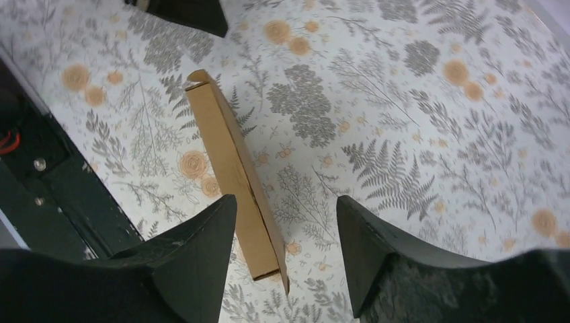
**Question:** distance gripper fingertips→the box at column 260, row 238? [mm]
**Answer:** 136

**Question:** Are my fingertips within 800 mm of the floral cloth at column 396, row 97? Yes or no?
**Answer:** yes

